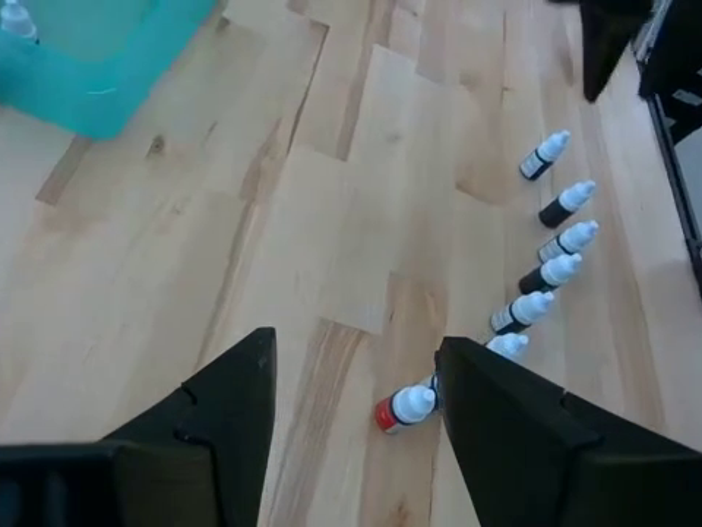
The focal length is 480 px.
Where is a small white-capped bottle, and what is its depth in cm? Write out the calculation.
Pixel: (527, 308)
Edge pixels: (494, 331), (551, 293)
Apparent size = √((551 - 494)² + (331 - 293)²) = 69 px
Physical size ≈ 4.5 cm
Depth = focal length · physical size / apparent size = 480 · 4.5 / 69 = 31.3 cm
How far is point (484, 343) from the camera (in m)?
0.291
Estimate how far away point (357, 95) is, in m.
0.391
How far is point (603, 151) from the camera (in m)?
0.454
